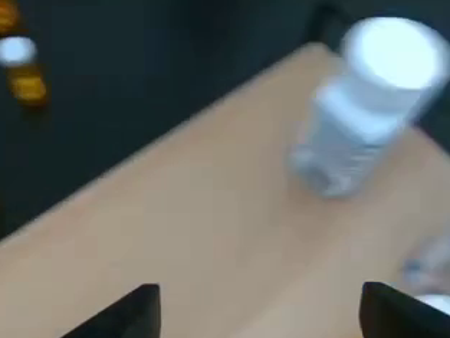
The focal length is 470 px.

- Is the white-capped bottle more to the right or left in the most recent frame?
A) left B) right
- B
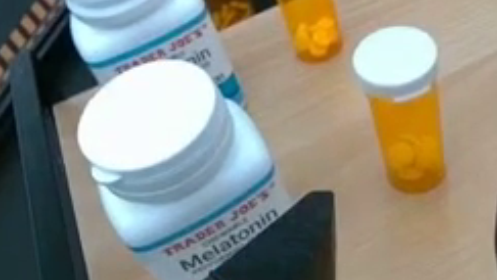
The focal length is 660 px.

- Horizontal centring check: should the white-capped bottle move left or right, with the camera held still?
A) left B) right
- B
